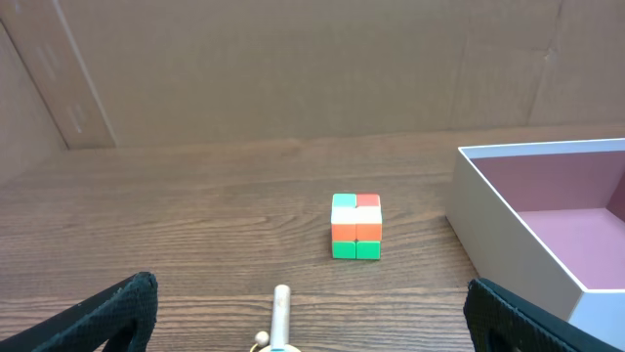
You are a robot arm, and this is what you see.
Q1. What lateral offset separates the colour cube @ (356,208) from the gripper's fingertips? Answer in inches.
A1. Right 1.7 inches

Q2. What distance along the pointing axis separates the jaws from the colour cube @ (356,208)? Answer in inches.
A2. Roughly 8.0 inches

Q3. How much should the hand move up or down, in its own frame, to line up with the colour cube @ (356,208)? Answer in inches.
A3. Down 3.9 inches

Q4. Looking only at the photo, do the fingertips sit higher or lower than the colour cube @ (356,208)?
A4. Lower

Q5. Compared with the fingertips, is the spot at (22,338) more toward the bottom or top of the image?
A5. Bottom

